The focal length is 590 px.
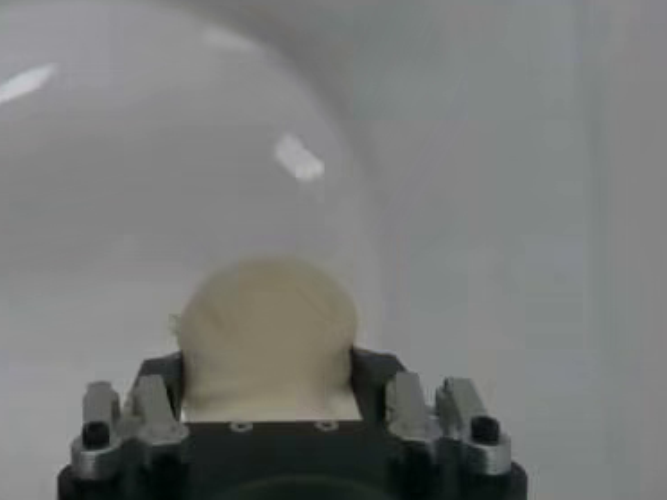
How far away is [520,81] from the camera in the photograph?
1.385ft

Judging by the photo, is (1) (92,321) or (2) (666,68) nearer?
(1) (92,321)

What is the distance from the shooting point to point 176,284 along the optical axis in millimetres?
313

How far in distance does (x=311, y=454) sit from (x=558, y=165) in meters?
0.34

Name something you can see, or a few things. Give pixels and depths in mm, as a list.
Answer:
- plate (25,214): 277 mm

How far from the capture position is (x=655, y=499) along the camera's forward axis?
488 mm

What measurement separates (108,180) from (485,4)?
0.28 metres

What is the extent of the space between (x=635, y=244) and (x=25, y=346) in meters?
0.42

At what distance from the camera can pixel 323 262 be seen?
13.92 inches

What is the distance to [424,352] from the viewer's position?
389mm

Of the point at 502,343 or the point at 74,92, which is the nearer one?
the point at 74,92

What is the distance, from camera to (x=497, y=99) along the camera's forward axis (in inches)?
16.27

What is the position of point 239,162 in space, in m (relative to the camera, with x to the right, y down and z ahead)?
(-0.053, -0.049, 0.327)

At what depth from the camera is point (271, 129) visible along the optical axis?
334 millimetres

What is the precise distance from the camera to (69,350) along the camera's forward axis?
0.29 meters

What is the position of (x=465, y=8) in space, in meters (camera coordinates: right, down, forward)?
(0.085, -0.159, 0.400)

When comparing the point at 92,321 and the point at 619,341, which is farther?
the point at 619,341

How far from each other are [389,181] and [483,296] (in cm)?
10.4
